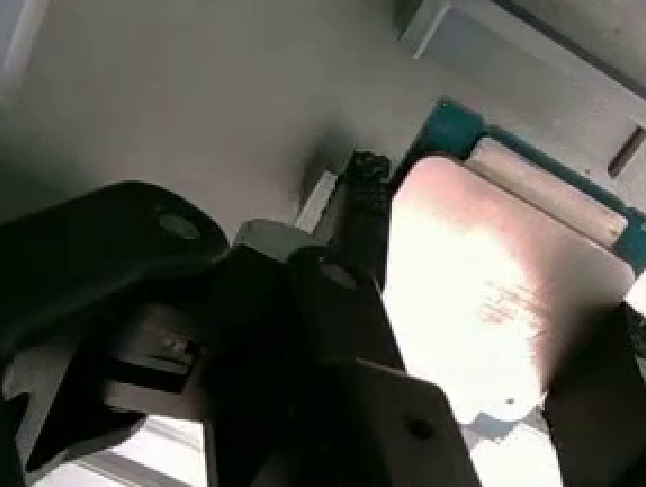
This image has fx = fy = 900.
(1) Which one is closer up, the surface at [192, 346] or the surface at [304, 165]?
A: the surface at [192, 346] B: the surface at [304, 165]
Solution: A
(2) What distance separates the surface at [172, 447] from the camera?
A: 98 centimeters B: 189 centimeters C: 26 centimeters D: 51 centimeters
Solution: C
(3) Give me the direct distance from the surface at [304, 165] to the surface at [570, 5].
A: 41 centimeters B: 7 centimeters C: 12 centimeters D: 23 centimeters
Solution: B
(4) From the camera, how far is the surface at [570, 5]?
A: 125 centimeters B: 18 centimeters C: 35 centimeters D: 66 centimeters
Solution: B
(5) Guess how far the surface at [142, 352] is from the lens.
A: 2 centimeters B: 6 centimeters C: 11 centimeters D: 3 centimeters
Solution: C
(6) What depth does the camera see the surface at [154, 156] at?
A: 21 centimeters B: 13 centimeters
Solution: A
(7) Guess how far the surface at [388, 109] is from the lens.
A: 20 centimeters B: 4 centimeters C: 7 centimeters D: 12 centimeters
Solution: A
